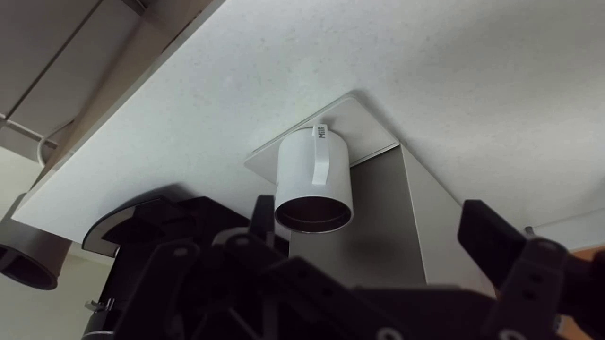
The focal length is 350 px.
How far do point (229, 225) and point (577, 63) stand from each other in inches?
19.71

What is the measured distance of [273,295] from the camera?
93mm

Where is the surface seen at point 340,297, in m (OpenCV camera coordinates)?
(0.008, 0.030, 0.083)

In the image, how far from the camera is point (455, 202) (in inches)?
20.45

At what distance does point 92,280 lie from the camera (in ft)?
3.663

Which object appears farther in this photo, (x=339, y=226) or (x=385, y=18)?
(x=339, y=226)

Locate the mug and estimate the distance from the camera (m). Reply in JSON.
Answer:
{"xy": [299, 163], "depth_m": 0.364}

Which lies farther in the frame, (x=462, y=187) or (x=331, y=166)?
(x=462, y=187)

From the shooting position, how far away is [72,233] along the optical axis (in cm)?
69.3

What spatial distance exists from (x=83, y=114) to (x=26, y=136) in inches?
5.47

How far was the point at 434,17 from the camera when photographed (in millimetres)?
315

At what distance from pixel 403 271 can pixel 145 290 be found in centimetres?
29.0

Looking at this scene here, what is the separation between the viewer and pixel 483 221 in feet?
0.462

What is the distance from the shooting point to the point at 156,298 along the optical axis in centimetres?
8.8

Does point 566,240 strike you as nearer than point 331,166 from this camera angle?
No

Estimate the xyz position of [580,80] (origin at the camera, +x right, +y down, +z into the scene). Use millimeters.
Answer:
(288, -96, 362)

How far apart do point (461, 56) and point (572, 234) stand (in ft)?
1.365

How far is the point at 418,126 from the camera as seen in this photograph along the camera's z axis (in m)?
0.422
